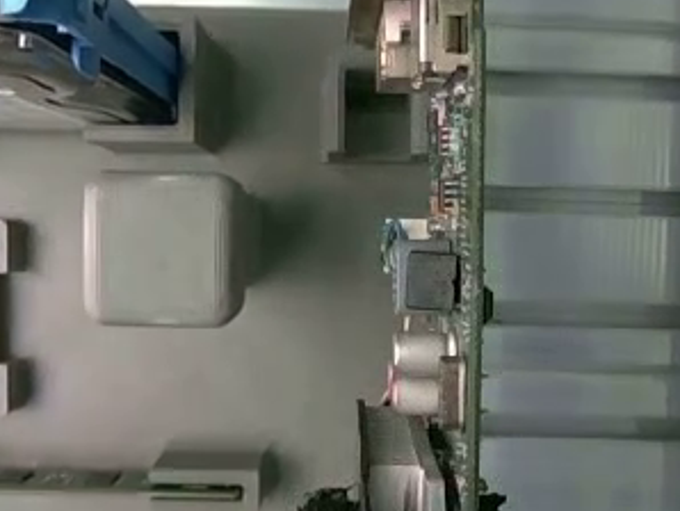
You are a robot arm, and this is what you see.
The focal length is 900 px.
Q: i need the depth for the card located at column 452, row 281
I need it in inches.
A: roughly 5.3 inches
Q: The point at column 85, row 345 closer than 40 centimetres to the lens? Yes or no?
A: yes
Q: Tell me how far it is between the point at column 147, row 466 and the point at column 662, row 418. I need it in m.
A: roughly 0.180 metres
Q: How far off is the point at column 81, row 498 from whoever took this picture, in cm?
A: roughly 28.3 centimetres
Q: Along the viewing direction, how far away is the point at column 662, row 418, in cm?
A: roughly 31.2 centimetres
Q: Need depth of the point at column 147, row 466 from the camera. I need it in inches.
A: roughly 12.2 inches
